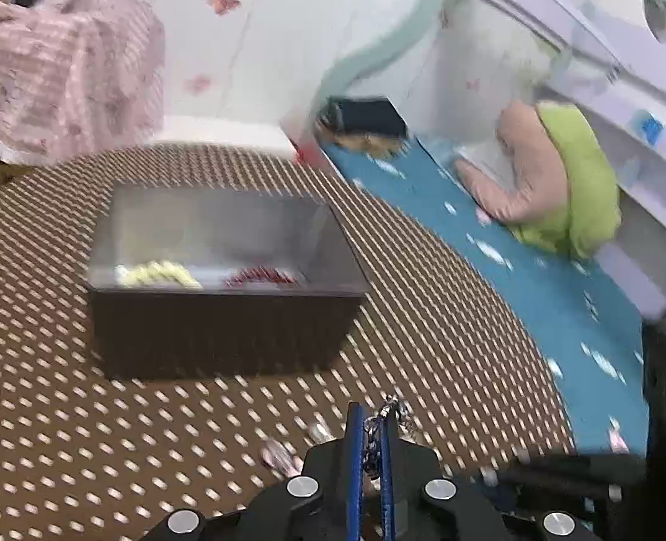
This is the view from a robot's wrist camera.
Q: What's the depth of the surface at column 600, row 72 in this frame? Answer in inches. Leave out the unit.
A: 56.1
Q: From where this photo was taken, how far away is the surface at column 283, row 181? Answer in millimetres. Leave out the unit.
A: 423
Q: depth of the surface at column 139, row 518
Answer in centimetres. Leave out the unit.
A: 13.1
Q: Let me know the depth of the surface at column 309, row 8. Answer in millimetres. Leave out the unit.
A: 1281
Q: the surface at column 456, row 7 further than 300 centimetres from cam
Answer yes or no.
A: No
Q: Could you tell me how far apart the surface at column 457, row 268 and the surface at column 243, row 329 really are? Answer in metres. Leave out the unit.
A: 0.268
